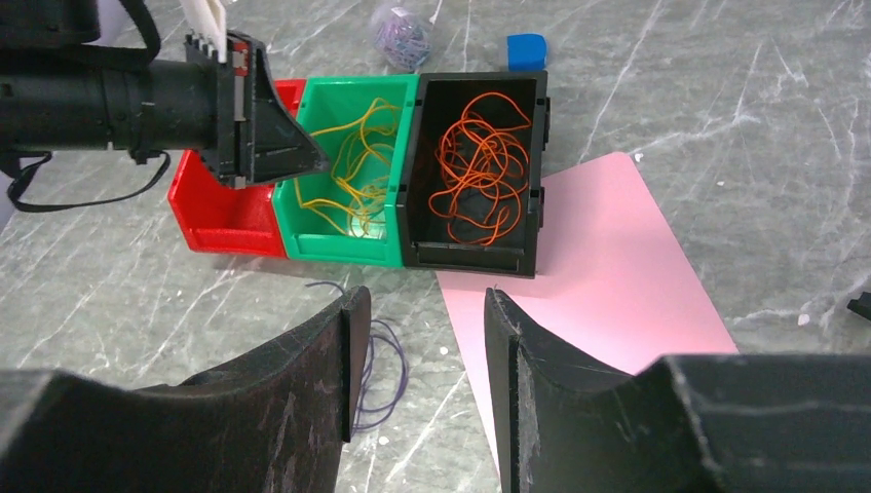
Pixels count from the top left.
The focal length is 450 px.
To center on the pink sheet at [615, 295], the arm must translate right.
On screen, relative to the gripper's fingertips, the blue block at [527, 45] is higher.
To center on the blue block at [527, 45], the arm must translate right.
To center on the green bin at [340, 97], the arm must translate left.
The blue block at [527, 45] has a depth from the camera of 485 mm.
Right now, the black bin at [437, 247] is 248 mm from the gripper tips.
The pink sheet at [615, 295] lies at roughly 397 mm from the camera.
